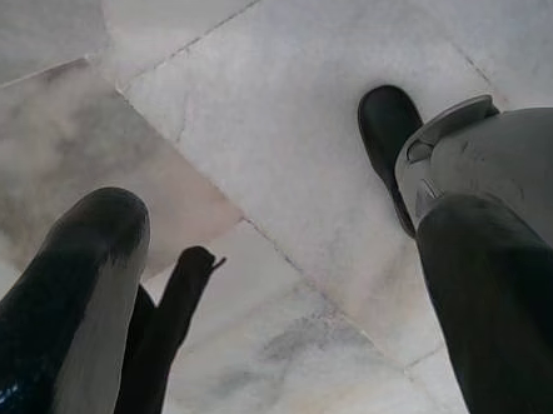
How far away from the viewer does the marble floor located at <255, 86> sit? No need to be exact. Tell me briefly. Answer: That's 596 mm.
